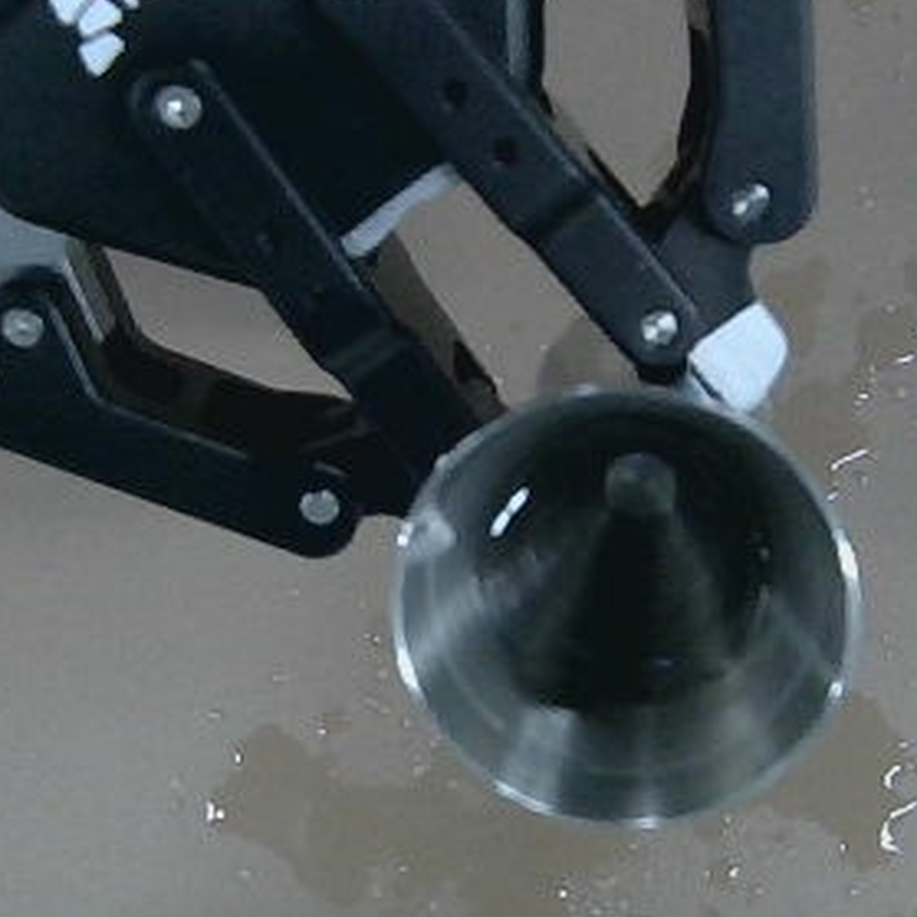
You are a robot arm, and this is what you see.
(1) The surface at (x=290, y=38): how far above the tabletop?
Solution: 19.6 centimetres.
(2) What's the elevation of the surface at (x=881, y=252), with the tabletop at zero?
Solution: 0.0 centimetres.
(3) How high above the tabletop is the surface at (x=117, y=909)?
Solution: 0.0 centimetres.
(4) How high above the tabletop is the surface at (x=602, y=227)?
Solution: 18.7 centimetres.
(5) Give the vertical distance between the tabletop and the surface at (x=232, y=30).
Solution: 19.6 centimetres.
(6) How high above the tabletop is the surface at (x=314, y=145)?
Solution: 19.2 centimetres.
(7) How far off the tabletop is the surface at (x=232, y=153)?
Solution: 19.4 centimetres.
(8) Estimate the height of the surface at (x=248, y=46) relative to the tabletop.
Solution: 19.6 centimetres.
